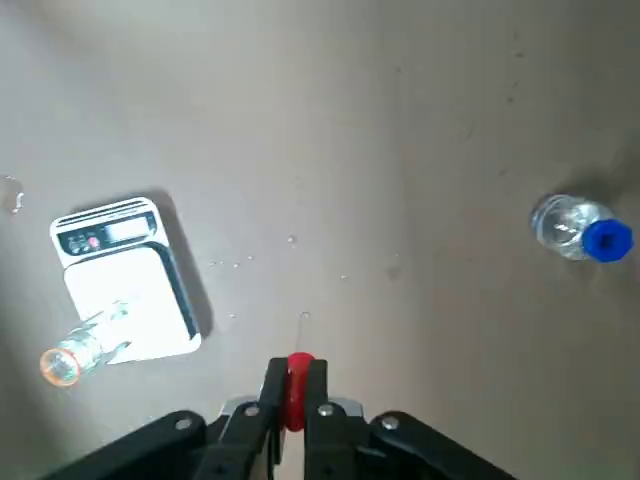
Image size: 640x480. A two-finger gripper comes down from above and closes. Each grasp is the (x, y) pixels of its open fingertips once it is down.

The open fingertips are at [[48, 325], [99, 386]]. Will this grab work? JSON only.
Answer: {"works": true}

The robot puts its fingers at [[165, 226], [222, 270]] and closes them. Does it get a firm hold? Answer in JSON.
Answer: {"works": false, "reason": "finger_hits_object"}

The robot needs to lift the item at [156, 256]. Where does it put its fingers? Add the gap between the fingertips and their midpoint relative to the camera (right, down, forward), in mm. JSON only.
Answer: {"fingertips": [[75, 314], [97, 387]], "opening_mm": 87, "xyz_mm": [-253, 119, 413]}

